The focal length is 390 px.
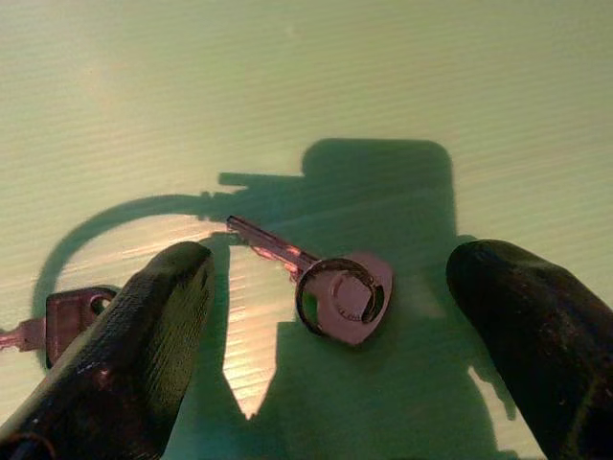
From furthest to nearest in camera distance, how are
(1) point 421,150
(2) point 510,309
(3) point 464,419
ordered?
(1) point 421,150 → (3) point 464,419 → (2) point 510,309

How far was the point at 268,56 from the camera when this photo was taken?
127 mm

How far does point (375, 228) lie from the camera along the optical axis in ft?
0.378

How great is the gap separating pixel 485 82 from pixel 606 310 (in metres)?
0.090

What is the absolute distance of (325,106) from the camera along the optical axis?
0.408 feet

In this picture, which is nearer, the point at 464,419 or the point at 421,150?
the point at 464,419

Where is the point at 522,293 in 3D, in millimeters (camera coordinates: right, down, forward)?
(41, 12, 73)

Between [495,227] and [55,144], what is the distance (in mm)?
137

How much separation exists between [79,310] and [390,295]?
86 millimetres

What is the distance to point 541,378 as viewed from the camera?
0.068 metres

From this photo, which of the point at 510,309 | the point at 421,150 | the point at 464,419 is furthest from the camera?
the point at 421,150

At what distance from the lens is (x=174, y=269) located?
81mm

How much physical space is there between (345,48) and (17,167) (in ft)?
0.358

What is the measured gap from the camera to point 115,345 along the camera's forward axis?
0.060 meters

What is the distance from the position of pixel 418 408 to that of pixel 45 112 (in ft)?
0.461

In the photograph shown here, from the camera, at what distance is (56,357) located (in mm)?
100

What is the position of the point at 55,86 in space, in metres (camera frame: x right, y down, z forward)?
(-0.080, -0.045, 0.122)

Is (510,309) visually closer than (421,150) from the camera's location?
Yes

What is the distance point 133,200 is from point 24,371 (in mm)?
53

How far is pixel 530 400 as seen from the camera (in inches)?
2.86

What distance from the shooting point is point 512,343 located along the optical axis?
7.6 centimetres

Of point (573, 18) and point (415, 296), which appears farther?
point (573, 18)

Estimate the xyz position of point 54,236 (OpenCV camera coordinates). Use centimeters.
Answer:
(-7.3, 0.2, 11.1)
